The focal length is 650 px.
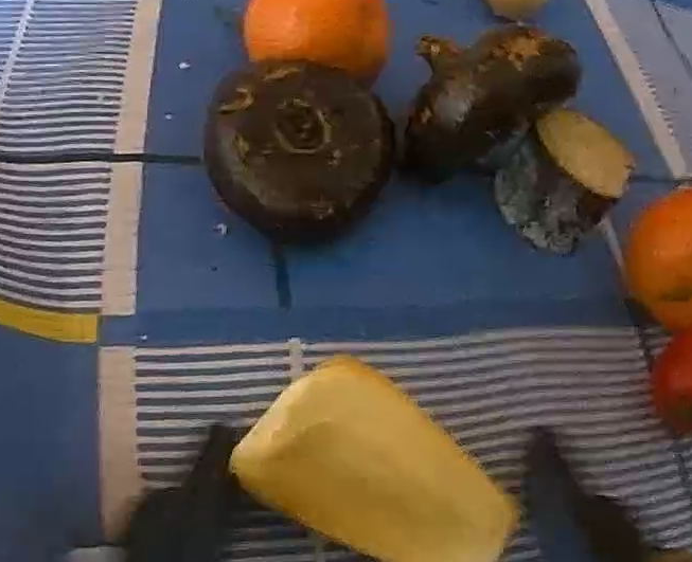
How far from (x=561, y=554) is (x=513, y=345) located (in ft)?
0.223

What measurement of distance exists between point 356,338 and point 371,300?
11mm

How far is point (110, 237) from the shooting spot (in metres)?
0.146

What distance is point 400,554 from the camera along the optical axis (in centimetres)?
10.7

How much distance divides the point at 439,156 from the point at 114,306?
0.085 metres

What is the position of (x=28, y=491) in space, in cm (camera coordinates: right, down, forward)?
(-5.9, 3.9, 10.5)

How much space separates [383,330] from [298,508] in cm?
5.4

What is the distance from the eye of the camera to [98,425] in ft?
0.407

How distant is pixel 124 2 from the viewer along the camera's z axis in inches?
7.34

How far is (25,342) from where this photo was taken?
4.95 inches

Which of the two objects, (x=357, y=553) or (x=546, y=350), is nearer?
(x=357, y=553)

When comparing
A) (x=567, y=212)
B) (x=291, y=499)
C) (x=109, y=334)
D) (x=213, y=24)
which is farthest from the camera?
(x=213, y=24)

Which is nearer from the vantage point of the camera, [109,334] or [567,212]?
[109,334]

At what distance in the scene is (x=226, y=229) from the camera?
155mm

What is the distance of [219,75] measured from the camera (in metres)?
0.179

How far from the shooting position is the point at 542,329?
0.514ft

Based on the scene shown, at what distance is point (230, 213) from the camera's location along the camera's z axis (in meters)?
0.156

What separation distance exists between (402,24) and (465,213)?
0.254ft

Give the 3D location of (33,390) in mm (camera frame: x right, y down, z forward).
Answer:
(-64, 22, 121)

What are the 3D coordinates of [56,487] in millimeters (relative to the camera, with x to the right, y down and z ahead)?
(-55, 39, 111)

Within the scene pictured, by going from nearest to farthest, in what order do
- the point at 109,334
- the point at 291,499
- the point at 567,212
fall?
the point at 291,499 → the point at 109,334 → the point at 567,212

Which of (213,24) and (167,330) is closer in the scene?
(167,330)

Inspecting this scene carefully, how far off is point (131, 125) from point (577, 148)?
0.384 ft
